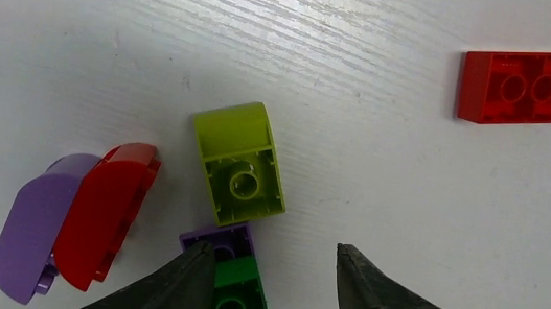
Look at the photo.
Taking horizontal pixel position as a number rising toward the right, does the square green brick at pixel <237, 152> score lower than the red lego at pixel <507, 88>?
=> yes
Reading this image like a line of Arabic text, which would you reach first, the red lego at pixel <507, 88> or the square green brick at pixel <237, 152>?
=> the red lego
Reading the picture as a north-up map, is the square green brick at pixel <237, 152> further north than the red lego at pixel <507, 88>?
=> no
